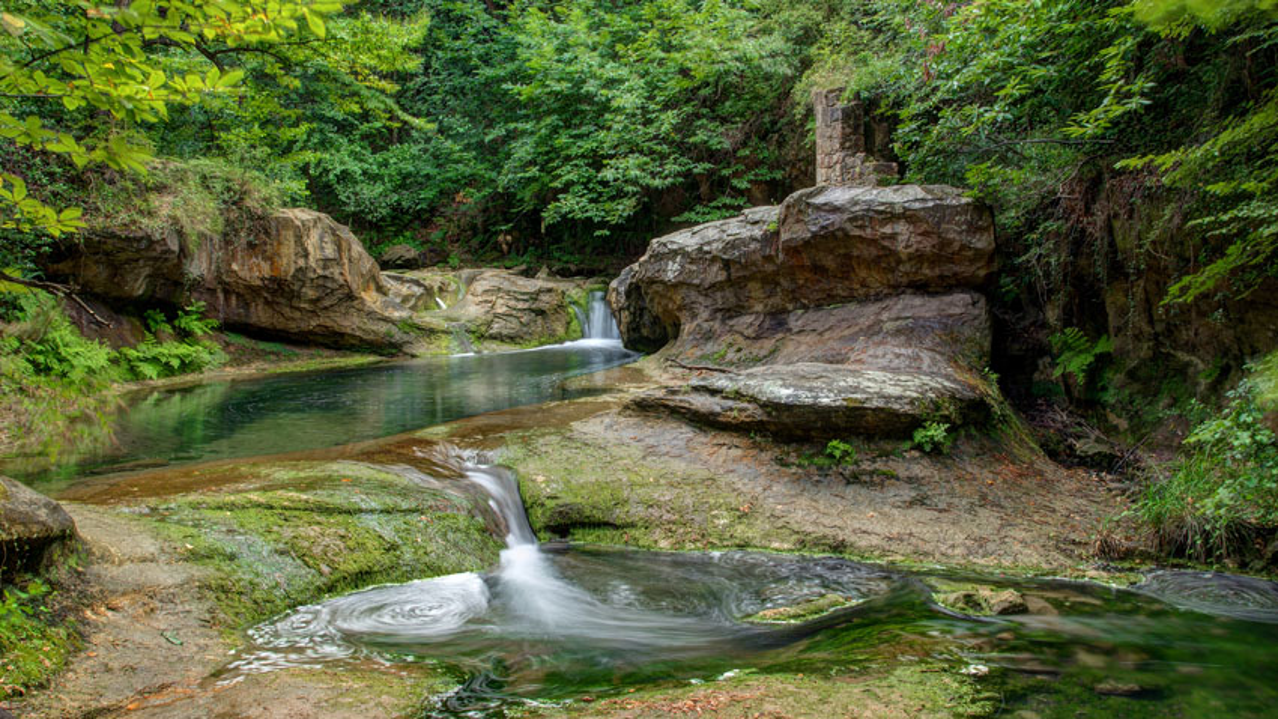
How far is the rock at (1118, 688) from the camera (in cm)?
334.2
